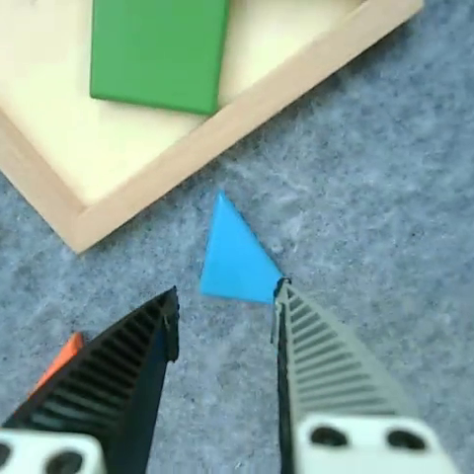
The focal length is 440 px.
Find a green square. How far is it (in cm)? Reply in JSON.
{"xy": [156, 48], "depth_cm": 12.0}
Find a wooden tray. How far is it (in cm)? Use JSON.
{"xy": [4, 63], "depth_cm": 13.2}
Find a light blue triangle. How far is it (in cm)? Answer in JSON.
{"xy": [239, 271], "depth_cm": 14.5}
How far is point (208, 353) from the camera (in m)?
0.17
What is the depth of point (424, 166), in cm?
13.6
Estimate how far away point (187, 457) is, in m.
0.18
